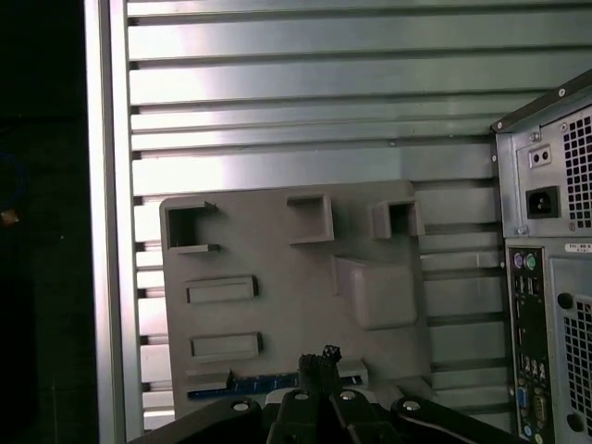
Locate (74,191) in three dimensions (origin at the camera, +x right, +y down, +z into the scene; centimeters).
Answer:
(-68.2, -11.2, 112.5)

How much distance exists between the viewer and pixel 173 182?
31.7 centimetres

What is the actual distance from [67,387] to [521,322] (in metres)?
1.255

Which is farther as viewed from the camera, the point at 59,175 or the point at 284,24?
the point at 59,175

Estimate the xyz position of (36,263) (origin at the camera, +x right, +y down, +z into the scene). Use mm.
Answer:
(-795, 111, 1117)

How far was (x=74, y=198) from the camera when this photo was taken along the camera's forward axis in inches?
44.26

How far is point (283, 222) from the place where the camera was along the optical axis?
0.310 meters

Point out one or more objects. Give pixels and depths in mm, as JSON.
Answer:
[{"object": "grey moulded tray", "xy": [278, 324], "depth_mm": 307}]

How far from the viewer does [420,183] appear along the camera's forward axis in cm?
32.4

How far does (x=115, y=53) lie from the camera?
322 millimetres

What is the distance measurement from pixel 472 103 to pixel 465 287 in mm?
165

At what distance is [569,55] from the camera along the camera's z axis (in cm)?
33.2

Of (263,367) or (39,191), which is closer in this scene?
(263,367)

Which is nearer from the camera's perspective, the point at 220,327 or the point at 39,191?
the point at 220,327

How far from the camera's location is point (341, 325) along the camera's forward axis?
1.014 ft

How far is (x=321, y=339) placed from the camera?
30.8 centimetres

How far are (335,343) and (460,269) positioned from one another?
0.419ft

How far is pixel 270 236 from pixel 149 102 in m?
0.159
